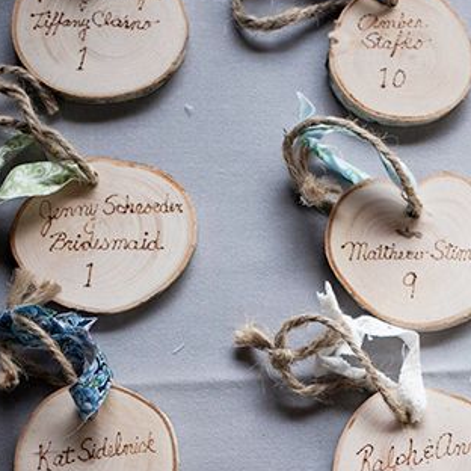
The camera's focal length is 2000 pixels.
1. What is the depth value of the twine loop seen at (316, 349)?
Approximately 69.0 centimetres.
